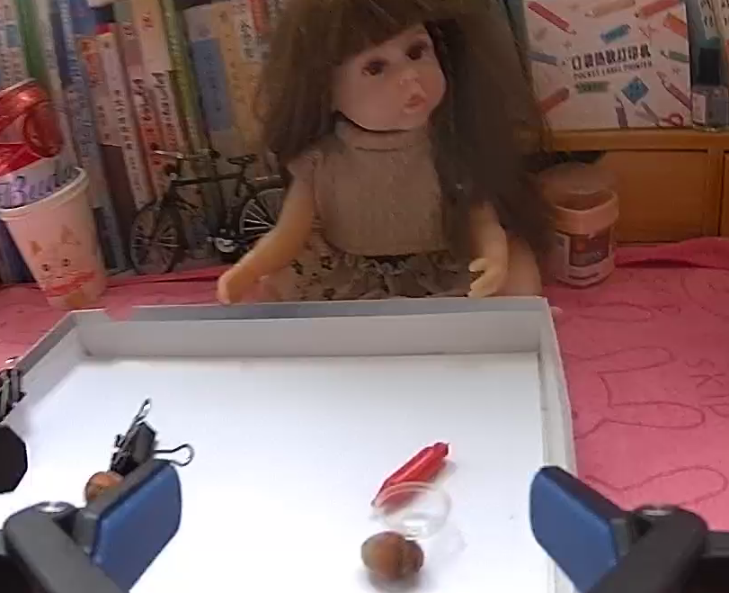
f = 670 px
What's the spatial distance between point (477, 559) and the pink table at (685, 368), in inches?
7 inches
What's the spatial distance between point (364, 421) and point (558, 196), in inches?
8 inches
What's the spatial distance between point (305, 222) and point (32, 284), in inches?
12 inches
What's the spatial distance between point (321, 250) and point (434, 573), in inches?
10 inches
What's the distance from my viewpoint to the pink table at (685, 368), in inches?
13 inches
Estimate depth: point (321, 250). I need it in inches.
18 inches
How far into the scene is point (477, 559), counting from the camera, in inches?
10 inches
Taking point (434, 573) as the reference, how far behind it is point (364, 421) in depth, in inches?
4 inches
